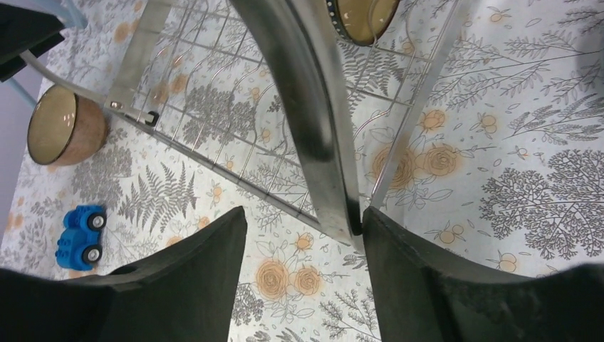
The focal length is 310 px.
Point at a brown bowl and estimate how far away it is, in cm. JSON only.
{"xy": [68, 110], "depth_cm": 48.8}
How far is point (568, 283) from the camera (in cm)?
3.7
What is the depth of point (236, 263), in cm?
13.1
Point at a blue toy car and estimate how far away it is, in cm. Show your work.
Position in the image: (78, 254)
Endpoints: (76, 269), (85, 205)
Span in pixels = sqrt((85 - 76)^2 + (269 - 205)^2) = 65 px
Actual span: about 9.2 cm
Depth = focal length * actual span / span in pixels = 310 * 9.2 / 65 = 43.9 cm
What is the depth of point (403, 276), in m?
0.088
